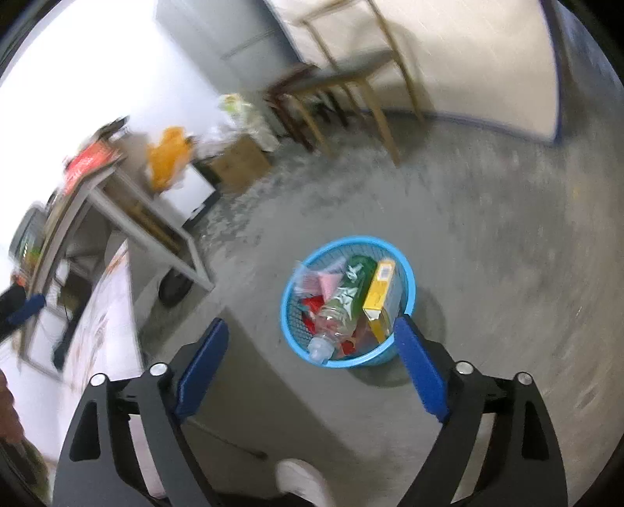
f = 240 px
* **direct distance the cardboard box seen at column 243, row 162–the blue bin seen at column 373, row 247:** 44 inches
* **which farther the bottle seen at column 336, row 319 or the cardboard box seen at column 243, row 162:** the cardboard box
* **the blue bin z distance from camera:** 17 inches
